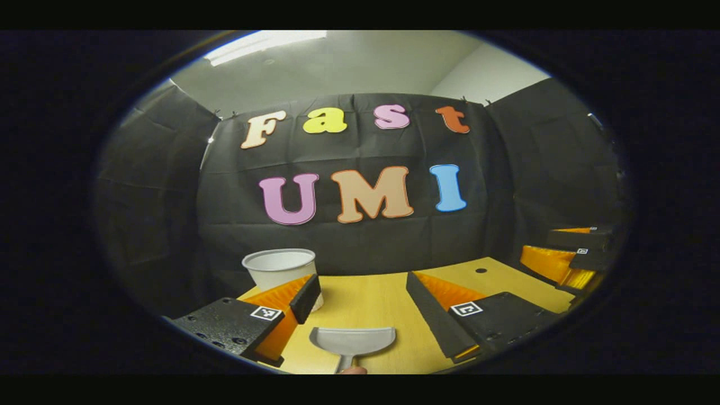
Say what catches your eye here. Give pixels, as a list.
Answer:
- grey dustpan (352,340)
- wooden table (371,298)
- white ribbed garbage bin (279,267)

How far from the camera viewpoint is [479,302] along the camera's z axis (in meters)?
0.058

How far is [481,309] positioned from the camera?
0.052 m

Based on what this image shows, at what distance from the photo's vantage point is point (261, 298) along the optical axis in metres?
0.078

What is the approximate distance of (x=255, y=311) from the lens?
5.7 centimetres

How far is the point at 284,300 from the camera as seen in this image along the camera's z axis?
8.2cm

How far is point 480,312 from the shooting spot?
5.1 cm

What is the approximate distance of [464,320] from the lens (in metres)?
0.049
